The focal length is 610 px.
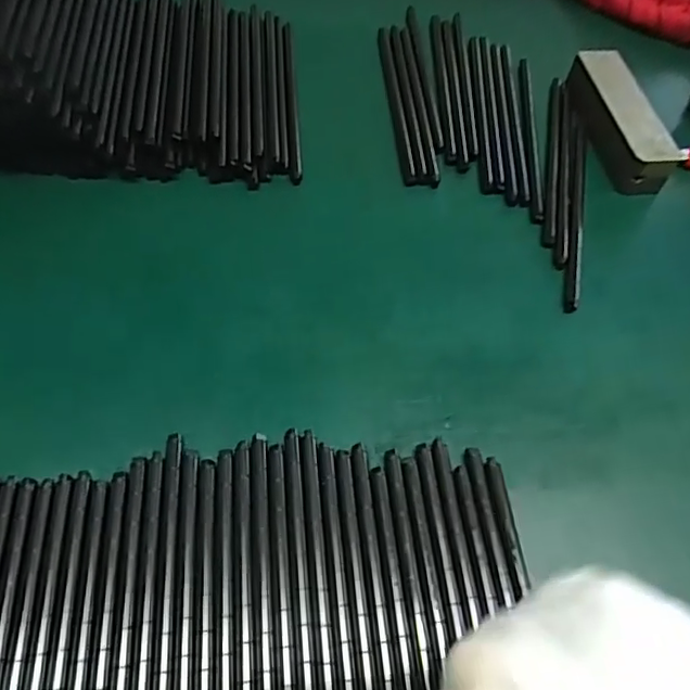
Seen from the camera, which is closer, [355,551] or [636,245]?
[355,551]

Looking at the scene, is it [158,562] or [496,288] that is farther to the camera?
[496,288]

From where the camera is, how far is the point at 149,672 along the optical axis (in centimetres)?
23.9

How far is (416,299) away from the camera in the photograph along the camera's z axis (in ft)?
1.160

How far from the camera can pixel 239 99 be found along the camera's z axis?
42.5 centimetres

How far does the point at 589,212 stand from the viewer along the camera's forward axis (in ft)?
1.325

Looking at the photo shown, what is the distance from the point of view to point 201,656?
24.3 centimetres

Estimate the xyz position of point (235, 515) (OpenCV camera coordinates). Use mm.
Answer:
(-49, 76, 274)

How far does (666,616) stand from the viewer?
216mm

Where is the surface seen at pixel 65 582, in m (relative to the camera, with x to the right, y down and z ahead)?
(-0.116, 0.098, 0.255)

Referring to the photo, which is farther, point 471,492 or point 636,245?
point 636,245

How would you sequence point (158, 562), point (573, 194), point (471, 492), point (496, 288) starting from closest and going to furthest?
point (158, 562) < point (471, 492) < point (496, 288) < point (573, 194)

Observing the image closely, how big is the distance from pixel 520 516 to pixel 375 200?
21.7 centimetres

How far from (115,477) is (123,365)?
71 mm

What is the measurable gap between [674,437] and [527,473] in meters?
0.086

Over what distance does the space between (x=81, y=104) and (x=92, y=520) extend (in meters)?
0.252

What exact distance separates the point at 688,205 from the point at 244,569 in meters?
0.379

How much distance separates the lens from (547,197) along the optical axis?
0.406 m

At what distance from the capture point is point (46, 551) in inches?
10.31

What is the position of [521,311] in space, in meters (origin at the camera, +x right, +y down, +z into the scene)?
(0.103, -0.019, 0.358)

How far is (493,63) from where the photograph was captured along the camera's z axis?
48.7 cm

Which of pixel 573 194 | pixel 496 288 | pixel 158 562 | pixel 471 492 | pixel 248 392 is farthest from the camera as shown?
pixel 573 194

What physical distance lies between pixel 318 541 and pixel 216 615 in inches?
2.01
